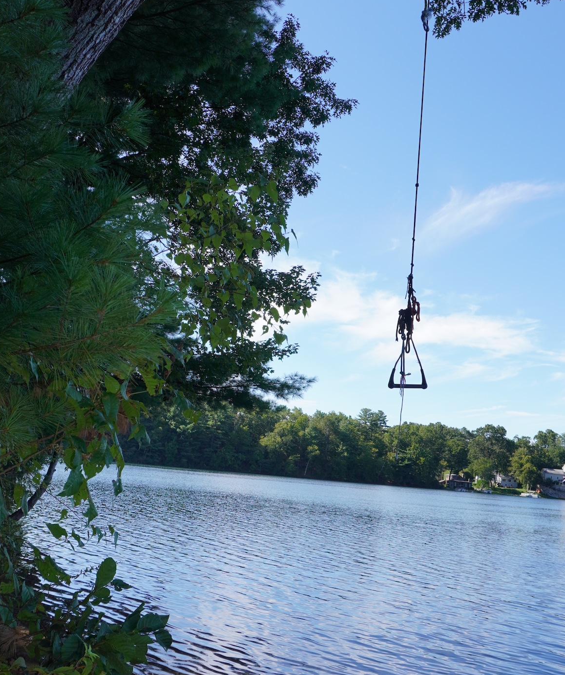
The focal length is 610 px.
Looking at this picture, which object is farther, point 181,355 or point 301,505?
point 301,505

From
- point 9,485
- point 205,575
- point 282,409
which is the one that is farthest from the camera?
point 205,575

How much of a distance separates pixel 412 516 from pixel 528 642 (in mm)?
26994

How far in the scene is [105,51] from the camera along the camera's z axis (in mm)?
4336

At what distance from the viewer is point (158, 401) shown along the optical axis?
859cm

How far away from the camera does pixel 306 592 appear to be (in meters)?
11.7

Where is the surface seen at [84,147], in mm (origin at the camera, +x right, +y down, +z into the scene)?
(-632, -607, 1960)

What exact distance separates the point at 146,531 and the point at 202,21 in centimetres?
1465

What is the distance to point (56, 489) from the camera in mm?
21606

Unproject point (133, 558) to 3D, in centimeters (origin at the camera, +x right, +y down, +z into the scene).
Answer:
(-302, 446, 1238)

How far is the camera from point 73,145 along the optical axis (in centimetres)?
172

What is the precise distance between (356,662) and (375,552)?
10.9 meters

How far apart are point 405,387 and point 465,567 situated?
47.8 feet

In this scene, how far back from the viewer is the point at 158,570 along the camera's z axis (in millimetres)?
11618

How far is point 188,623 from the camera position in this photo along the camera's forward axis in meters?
8.54

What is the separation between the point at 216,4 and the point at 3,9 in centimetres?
284

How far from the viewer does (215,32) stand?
430cm

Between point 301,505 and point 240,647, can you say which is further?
point 301,505

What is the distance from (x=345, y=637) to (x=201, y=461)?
229 ft

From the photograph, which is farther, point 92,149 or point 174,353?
point 92,149

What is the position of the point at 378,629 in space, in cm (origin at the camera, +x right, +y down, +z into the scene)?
(153, 464, 974)

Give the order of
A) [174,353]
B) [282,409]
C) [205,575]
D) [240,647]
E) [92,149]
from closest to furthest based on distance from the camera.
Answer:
[174,353], [92,149], [240,647], [282,409], [205,575]

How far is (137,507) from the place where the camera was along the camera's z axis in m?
22.4
